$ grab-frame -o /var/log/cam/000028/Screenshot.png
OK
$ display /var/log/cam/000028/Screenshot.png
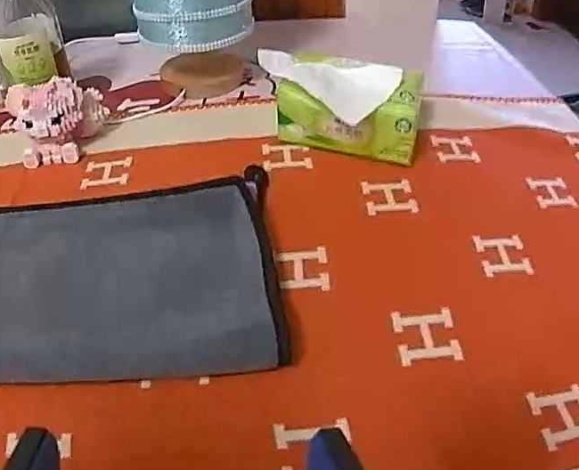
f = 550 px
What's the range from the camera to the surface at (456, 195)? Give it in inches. approx. 19.2 inches
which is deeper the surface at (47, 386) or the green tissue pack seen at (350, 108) the green tissue pack seen at (350, 108)
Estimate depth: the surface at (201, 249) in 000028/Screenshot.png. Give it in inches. approx. 16.2 inches
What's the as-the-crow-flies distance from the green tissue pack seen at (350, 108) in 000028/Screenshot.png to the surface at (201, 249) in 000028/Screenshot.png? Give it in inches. approx. 7.2 inches
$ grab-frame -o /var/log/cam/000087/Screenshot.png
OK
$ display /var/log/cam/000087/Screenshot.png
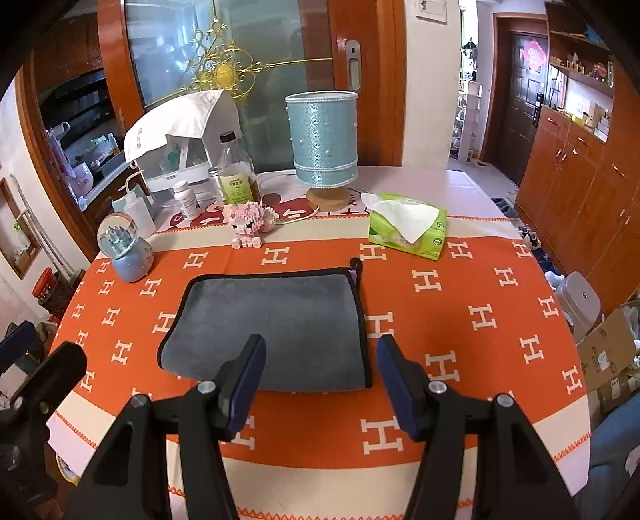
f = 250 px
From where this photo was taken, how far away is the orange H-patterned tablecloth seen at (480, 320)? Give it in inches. approx. 12.5 inches
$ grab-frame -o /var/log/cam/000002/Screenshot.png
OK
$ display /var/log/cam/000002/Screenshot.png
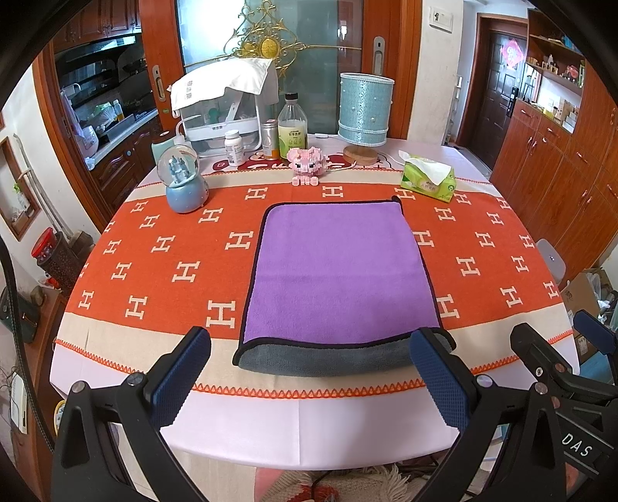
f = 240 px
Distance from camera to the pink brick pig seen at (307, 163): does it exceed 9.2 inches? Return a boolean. true
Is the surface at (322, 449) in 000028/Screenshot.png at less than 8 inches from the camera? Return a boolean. true
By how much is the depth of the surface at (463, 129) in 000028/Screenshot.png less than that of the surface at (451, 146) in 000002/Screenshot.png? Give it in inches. 77.1 inches
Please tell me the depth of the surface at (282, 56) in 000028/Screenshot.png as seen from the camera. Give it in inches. approx. 20.0 inches
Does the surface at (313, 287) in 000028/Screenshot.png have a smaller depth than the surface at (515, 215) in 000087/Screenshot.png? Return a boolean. true
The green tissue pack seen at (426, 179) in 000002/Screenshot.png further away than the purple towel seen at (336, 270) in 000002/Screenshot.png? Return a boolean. true
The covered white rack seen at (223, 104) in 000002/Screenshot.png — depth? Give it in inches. approx. 21.7 inches
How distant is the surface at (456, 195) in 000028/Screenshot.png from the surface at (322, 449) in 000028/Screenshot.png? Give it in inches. approx. 16.1 inches
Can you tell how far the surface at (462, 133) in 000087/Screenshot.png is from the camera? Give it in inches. approx. 86.1 inches
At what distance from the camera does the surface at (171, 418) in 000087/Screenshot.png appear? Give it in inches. approx. 2.6 inches
